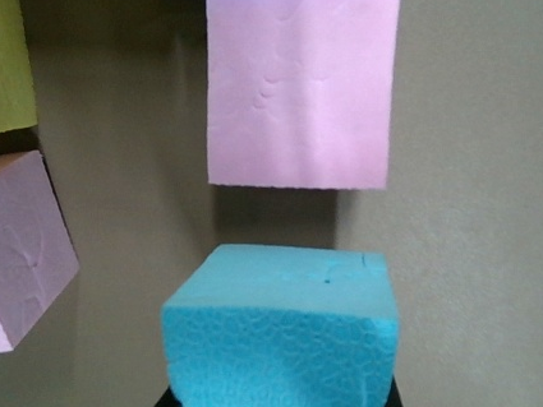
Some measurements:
How far is the spot at pixel 346,368 from where the picture was taken?
Answer:
~11.8 centimetres
Looking at this photo, would you say the spot at pixel 184,287 is nearer to the camera than the spot at pixel 224,190?
Answer:
Yes
The spot at pixel 374,357 vs the spot at pixel 423,54: is the first one nearer the camera?
Answer:
Yes
Report the depth value at the spot at pixel 521,7.
Answer:
~19.3 centimetres
Distance, the spot at pixel 262,190 to the spot at pixel 423,54?
Answer:
~9.0 centimetres
Between the spot at pixel 374,357 and the spot at pixel 184,287, how far is it?
Answer:
~5.3 centimetres
Tell me the distance from the viewpoint to the spot at pixel 262,190.
Answer:
~22.2 centimetres
If you stretched a string from the spot at pixel 346,368 straight to the spot at pixel 224,190, how long would it be?
Answer:
~12.2 centimetres
